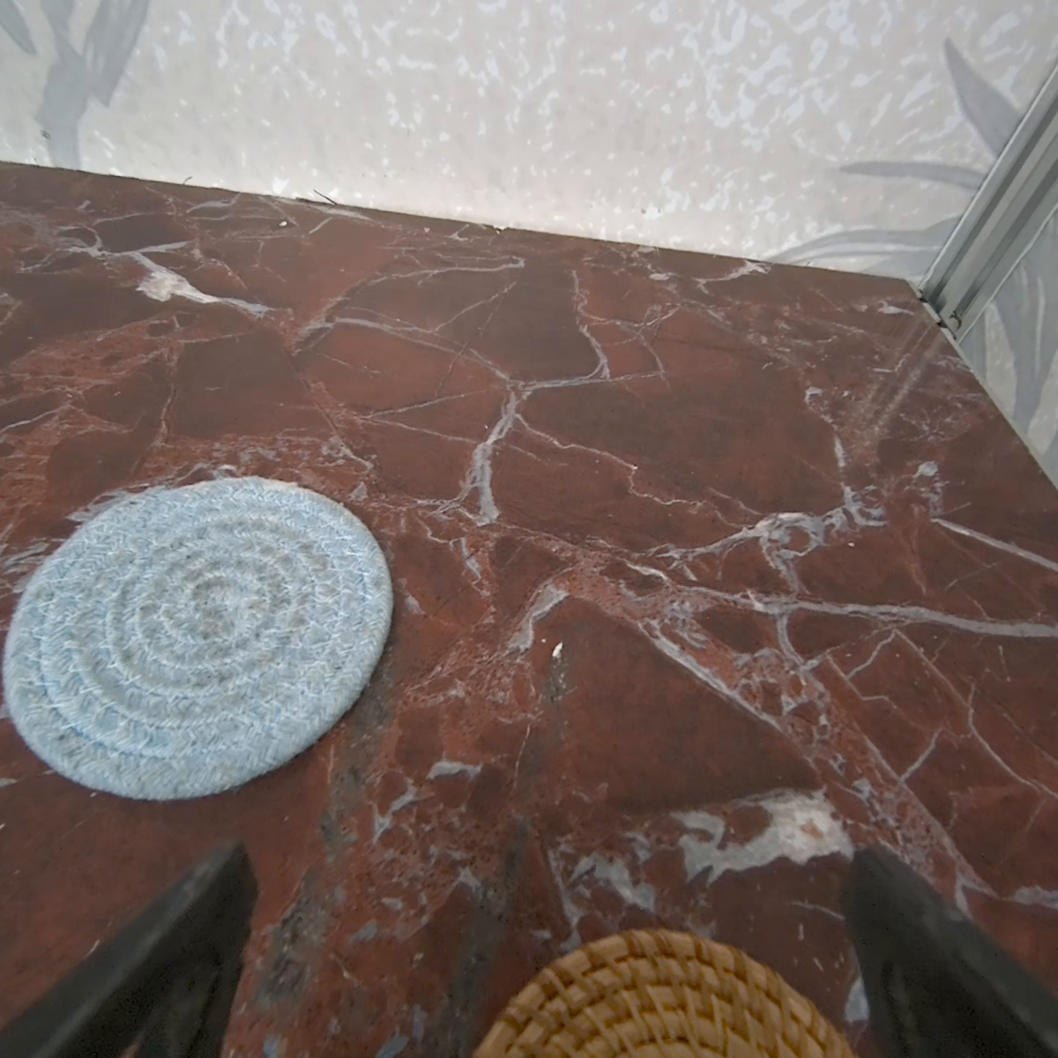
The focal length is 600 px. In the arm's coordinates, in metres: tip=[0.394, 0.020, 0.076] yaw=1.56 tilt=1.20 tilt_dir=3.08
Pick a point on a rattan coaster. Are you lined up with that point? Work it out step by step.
Rattan coaster: at (652, 994)
Spot straight below the gripper: (500, 953)
Offset right in the image ≈ 0.036 m
Offset up in the image ≈ -0.009 m
Image right, in the arm's axes = (cos(yaw), sin(yaw)) = (cos(1.56), sin(1.56)) = (0.011, 1.000)
Image up, in the arm's axes = (-sin(yaw), cos(yaw)) = (-1.000, 0.011)
Move = offset right × image right + offset up × image up = 0.036 × (0.011, 1.000) + (-0.009) × (-1.000, 0.011) = (0.009, 0.036) m
New position = tip + move = (0.394, 0.020) + (0.009, 0.036) = (0.403, 0.056) m
Length of the move = √(0.009² + 0.036²) = 0.037 m
Lined up (within 0.02 m)? 0.037 ≥ 0.02, so no
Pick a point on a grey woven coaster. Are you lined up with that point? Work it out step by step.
Grey woven coaster: at (200, 622)
Spot straight below the gripper: (500, 953)
Offset right in the image ≈ -0.094 m
Offset up in the image ≈ 0.077 m
Image right, in the arm's axes = (cos(yaw), sin(yaw)) = (cos(1.56), sin(1.56)) = (0.011, 1.000)
Image up, in the arm's axes = (-sin(yaw), cos(yaw)) = (-1.000, 0.011)
Move = offset right × image right + offset up × image up = -0.094 × (0.011, 1.000) + 0.077 × (-1.000, 0.011) = (-0.078, -0.093) m
New position = tip + move = (0.394, 0.020) + (-0.078, -0.093) = (0.316, -0.073) m
Length of the move = √((-0.078)² + (-0.093)²) = 0.121 m
Lined up (within 0.02 m)? 0.121 ≥ 0.02, so no
